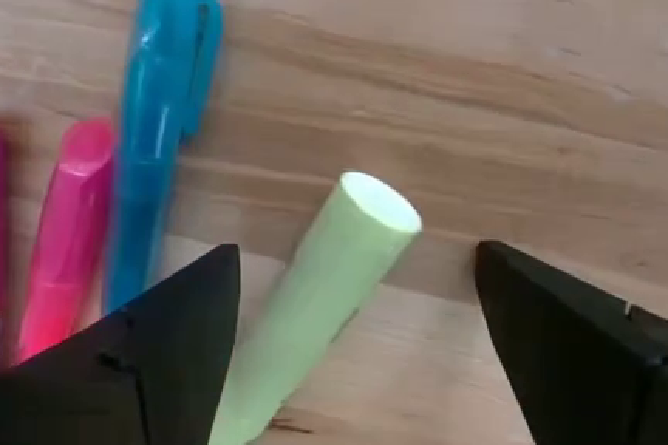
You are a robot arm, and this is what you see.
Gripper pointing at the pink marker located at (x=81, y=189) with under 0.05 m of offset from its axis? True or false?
False

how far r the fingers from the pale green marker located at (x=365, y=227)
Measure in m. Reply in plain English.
Distance from the fingertips to the pale green marker located at (x=365, y=227): 0.011 m.

